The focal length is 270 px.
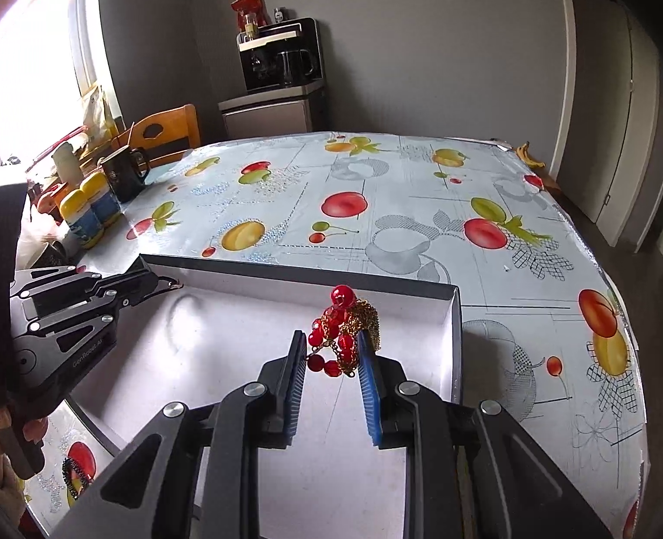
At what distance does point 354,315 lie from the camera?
0.400 ft

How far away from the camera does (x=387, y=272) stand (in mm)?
228

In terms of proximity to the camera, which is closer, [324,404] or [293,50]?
[324,404]

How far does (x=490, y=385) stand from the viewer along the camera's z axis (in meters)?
0.144

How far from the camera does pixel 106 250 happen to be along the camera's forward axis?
1.067 feet

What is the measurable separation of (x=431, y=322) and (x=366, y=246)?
0.340 ft

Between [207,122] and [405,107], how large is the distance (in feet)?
3.498

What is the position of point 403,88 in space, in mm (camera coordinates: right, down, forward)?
(343, -859, 1023)

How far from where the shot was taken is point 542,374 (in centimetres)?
13.8

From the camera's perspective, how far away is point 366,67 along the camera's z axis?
0.985 meters

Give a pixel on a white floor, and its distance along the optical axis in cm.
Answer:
[228, 337], 19.3 cm

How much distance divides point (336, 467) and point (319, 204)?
27.4cm

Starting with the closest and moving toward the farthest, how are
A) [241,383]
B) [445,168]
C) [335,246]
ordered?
1. [241,383]
2. [335,246]
3. [445,168]

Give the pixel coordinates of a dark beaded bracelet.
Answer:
(74, 474)

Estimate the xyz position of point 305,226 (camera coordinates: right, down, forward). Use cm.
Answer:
(-2.8, -4.6, 28.7)

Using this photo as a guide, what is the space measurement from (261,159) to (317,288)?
1.191ft

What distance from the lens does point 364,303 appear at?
0.428ft

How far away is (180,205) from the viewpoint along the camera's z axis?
1.239ft

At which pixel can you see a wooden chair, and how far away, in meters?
(163, 133), 0.628 meters
